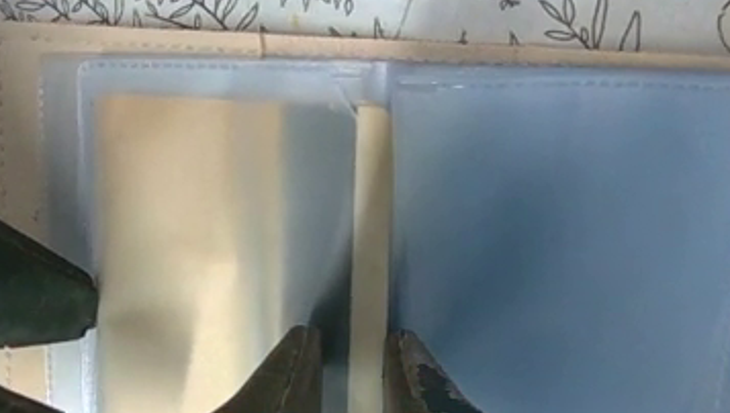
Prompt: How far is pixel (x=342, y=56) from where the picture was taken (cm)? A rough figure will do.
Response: about 15 centimetres

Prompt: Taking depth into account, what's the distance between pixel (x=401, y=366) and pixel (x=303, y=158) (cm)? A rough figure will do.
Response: about 4 centimetres

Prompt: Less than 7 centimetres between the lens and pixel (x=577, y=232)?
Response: no

